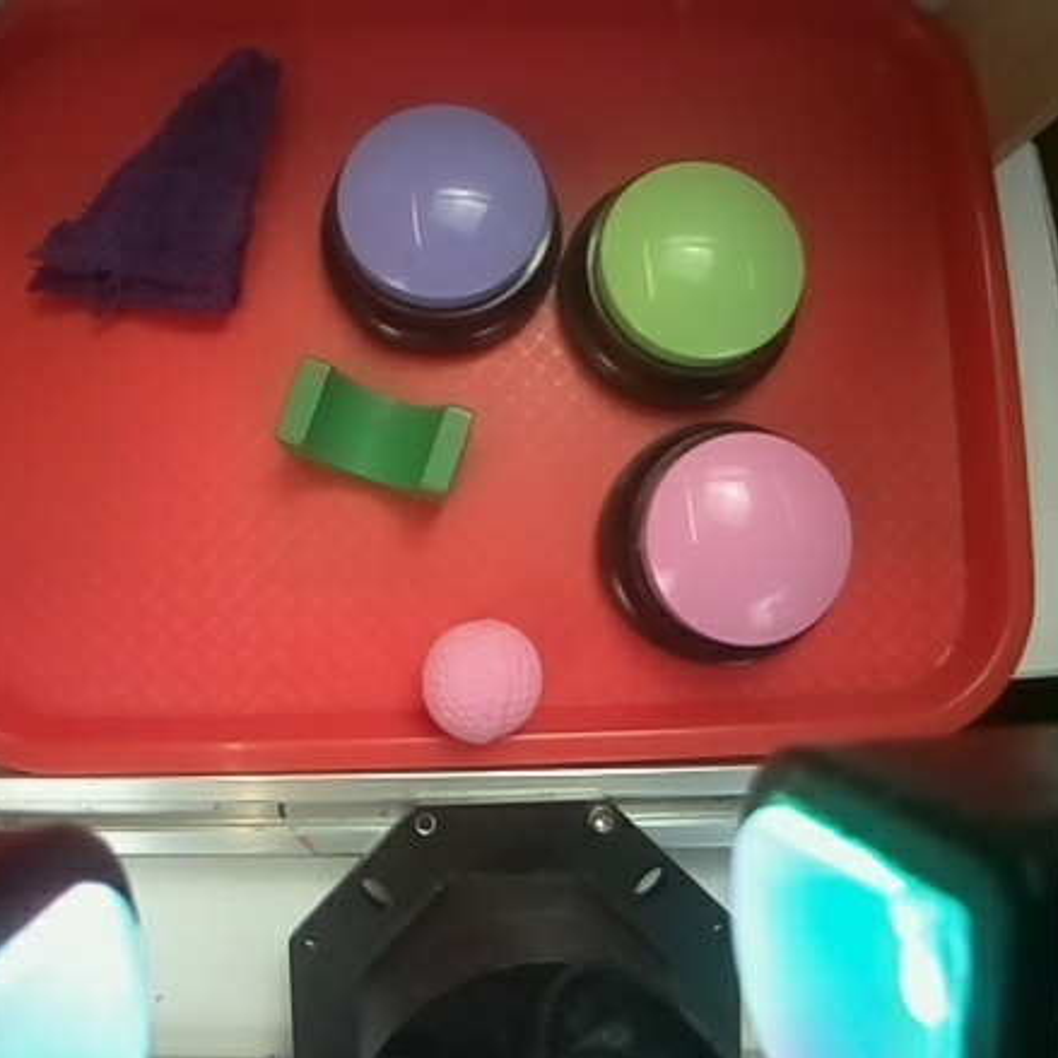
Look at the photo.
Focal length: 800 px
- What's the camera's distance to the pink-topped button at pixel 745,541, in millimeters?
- 274 millimeters
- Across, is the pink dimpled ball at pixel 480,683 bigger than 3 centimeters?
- yes
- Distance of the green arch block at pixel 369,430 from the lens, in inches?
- 11.5 inches
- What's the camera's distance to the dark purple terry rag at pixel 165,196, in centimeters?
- 29.1 centimeters
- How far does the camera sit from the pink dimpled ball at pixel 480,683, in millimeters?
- 277 millimeters
